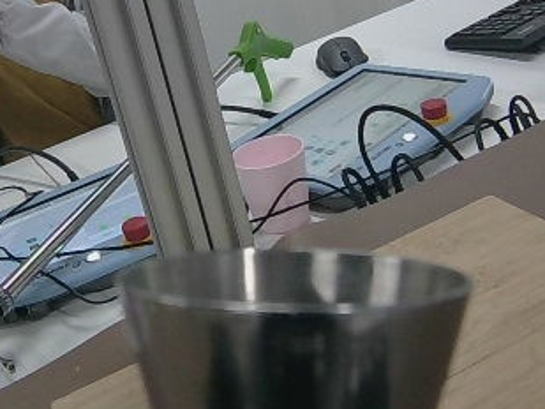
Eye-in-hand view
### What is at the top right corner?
It is a black keyboard, partly cut off by the edge of the photo.

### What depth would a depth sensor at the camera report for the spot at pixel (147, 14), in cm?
47.6 centimeters

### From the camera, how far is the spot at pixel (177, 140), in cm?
51.1 centimeters

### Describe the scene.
A shiny metal container fills the foreground near a wooden surface. Behind it, a white table holds blue-framed devices with red buttons, cables and other items. A metal post rises in front of the table, and part of a person is visible at the left.

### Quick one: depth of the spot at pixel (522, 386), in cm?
42.4 centimeters

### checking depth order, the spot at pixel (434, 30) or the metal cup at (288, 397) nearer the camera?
the metal cup at (288, 397)

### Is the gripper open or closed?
No gripper fingers can be clearly made out in this photo, so I can't tell.

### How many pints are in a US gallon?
There are eight US pints in a US gallon.

